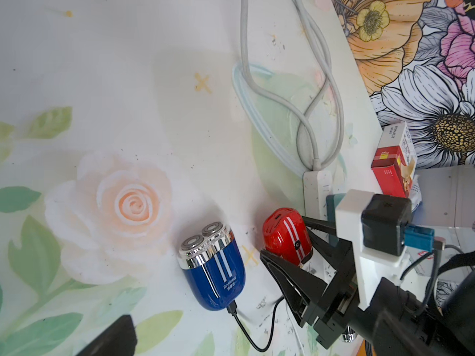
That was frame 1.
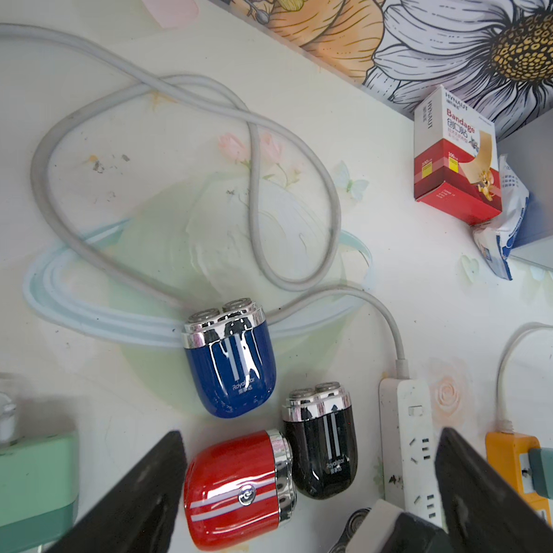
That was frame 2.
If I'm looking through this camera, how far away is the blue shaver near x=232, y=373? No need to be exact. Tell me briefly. Close to 8 in.
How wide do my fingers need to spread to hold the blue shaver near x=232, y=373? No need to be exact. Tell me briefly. The blue shaver near x=232, y=373: about 2 in.
